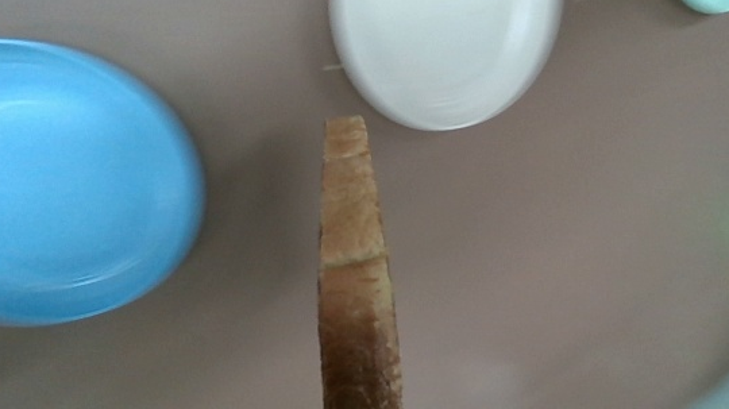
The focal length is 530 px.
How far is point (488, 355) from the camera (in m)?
0.639
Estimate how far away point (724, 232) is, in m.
0.748
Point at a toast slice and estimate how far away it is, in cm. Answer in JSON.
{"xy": [358, 304], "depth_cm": 11.2}
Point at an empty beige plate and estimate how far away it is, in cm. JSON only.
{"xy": [444, 15], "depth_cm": 44.1}
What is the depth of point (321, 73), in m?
0.427
